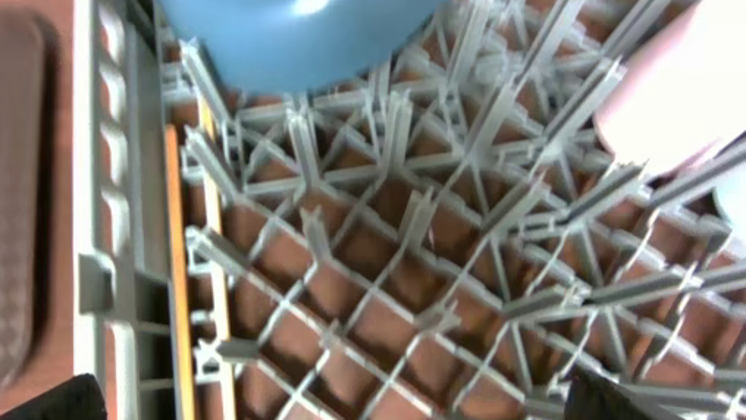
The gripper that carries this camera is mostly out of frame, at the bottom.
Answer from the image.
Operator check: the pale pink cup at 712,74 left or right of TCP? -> right
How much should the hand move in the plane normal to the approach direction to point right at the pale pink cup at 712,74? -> 7.3 inches right / 2.0 inches up
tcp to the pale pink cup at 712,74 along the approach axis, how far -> approximately 6.6 inches
